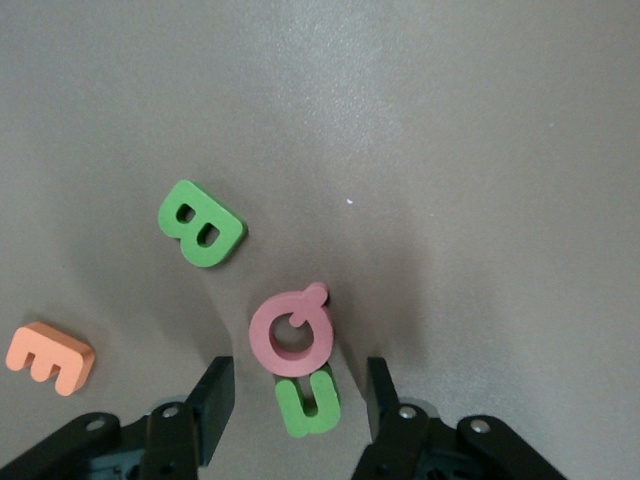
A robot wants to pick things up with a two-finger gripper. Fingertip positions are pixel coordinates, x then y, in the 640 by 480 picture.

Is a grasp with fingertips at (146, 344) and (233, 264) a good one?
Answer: No

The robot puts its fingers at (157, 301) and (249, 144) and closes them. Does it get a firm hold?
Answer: Yes

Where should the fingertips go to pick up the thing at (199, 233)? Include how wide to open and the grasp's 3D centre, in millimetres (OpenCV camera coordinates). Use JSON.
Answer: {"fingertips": [[168, 272], [237, 177]], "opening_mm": 48, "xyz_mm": [-48, -7, 153]}

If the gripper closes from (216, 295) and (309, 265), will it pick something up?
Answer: No

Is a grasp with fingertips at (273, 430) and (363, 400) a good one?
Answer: Yes

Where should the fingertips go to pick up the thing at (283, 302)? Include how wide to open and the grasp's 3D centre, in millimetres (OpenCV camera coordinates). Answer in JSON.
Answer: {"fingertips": [[231, 372], [371, 343]], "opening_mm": 58, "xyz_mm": [-9, 46, 155]}

